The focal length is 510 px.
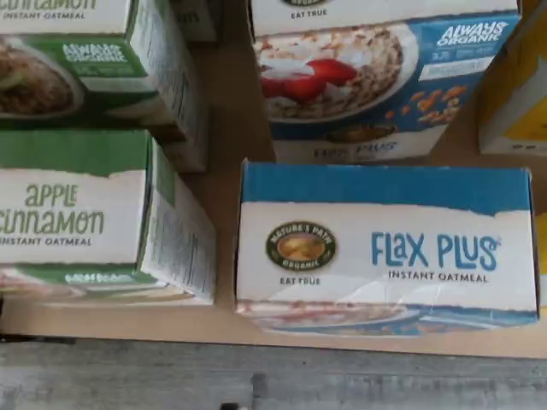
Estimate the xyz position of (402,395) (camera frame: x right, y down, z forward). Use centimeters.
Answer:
(11.0, 16.3, 46.6)

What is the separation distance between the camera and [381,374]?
0.471 metres

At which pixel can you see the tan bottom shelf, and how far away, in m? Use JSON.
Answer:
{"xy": [230, 112], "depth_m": 0.445}

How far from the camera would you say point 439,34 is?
9.72 inches

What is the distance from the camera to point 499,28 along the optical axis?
0.806 feet

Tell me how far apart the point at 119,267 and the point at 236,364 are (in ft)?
0.944

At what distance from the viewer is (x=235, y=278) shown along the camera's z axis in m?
0.215

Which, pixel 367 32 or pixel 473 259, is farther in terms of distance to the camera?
pixel 367 32

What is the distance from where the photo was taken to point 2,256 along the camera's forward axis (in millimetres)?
219

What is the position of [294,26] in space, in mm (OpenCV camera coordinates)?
(6, -87, 239)

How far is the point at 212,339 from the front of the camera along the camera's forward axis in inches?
16.11

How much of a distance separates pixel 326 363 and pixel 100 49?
1.111ft

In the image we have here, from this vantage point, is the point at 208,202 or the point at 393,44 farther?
the point at 208,202

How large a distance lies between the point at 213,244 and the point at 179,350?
144mm

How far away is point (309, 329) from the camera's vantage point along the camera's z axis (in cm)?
31.6

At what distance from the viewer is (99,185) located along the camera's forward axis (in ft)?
0.742

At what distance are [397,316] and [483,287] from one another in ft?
0.152

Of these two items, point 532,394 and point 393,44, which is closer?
point 393,44
